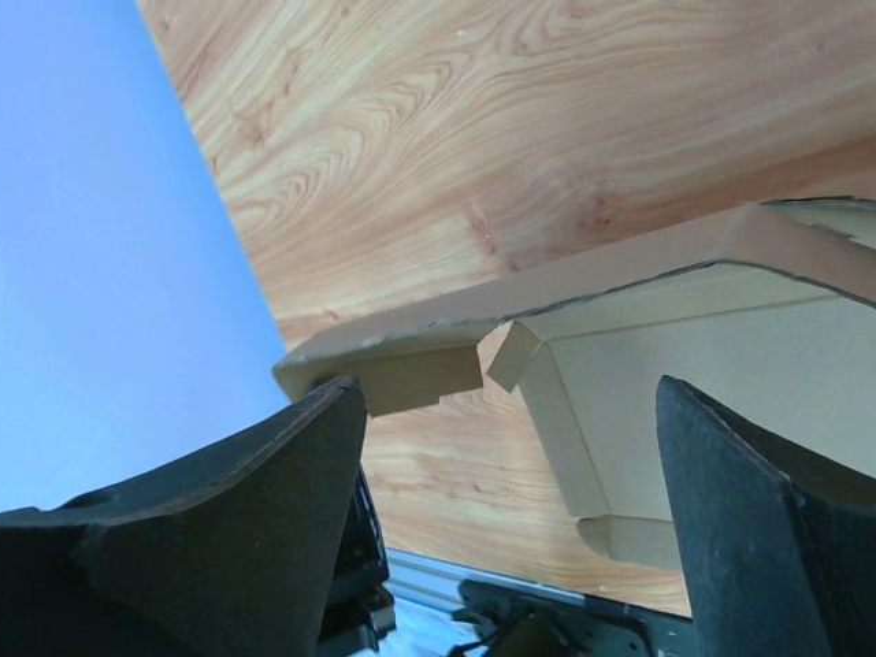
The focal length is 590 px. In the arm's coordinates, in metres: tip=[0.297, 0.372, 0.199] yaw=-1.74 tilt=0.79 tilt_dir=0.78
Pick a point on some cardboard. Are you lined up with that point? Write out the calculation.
Cardboard: pixel (812, 304)
Where the gripper would land if lowered straight down: (748, 230)
Error right in the picture ≈ 0.033 m
Error up in the picture ≈ -0.029 m
Picture right, in the arm's axes = (cos(yaw), sin(yaw)) = (cos(-1.74), sin(-1.74)) = (-0.168, -0.986)
Picture up, in the arm's axes = (-sin(yaw), cos(yaw)) = (0.986, -0.168)
Move = error right × picture right + error up × picture up = 0.033 × (-0.168, -0.986) + (-0.029) × (0.986, -0.168) = (-0.034, -0.028) m
New position = tip + move = (0.297, 0.372) + (-0.034, -0.028) = (0.263, 0.344) m
Length of the move = √((-0.034)² + (-0.028)²) = 0.044 m
Lined up (within 0.02 m)? 0.044 ≥ 0.02, so no
